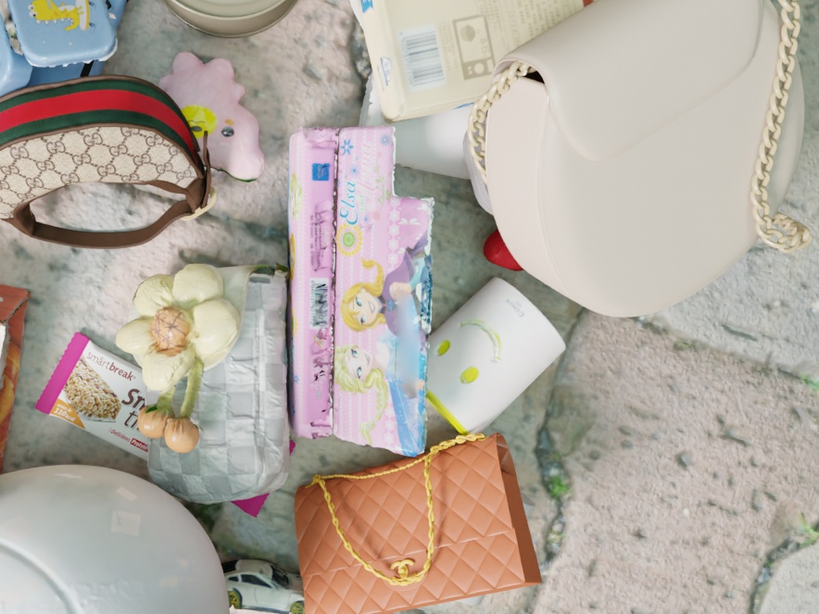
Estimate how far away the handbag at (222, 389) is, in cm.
61.0
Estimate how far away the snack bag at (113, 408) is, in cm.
67.5
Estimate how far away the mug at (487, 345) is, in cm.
66.6
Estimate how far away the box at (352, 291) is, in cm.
61.4
